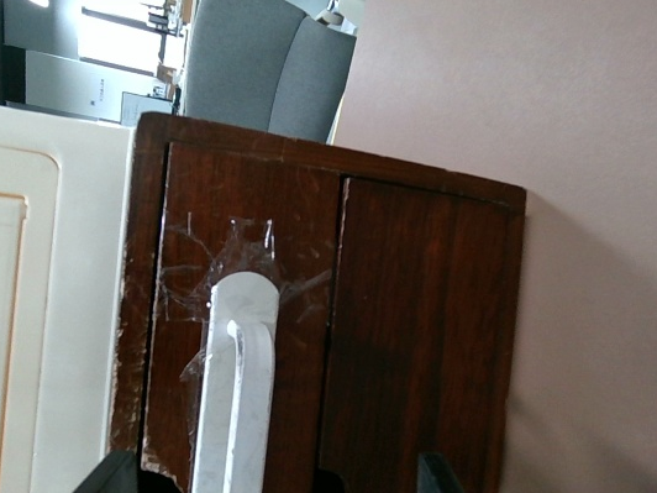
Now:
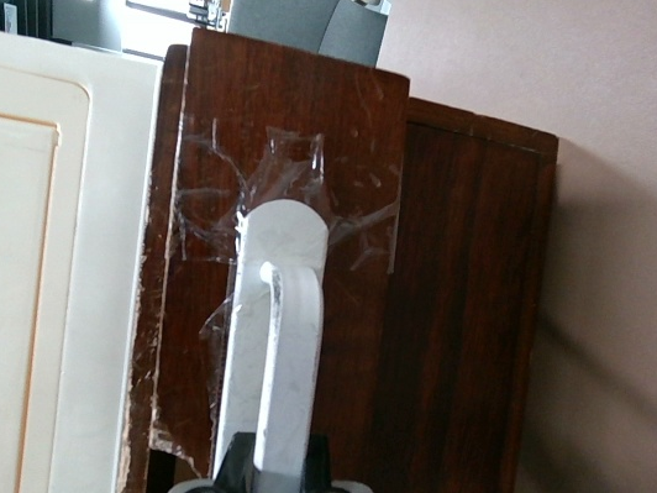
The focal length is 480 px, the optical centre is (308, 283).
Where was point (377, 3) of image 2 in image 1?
[339, 23]
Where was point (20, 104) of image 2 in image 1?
out of view
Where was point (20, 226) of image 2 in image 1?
out of view
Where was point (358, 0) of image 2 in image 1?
[321, 20]
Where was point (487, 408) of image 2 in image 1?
[466, 456]
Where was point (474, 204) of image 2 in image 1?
[449, 259]
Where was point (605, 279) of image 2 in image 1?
[576, 333]
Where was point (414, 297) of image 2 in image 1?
[393, 353]
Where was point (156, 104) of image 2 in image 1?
[129, 173]
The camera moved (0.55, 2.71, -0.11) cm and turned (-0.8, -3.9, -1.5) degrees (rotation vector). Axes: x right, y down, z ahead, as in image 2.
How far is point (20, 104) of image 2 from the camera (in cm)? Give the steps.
Same point in image 1: out of view, so can't triangulate
Depth by eye ≈ 20.1 cm
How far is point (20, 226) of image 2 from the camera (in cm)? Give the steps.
Same point in image 1: out of view, so can't triangulate
Depth by eye ≈ 20.4 cm
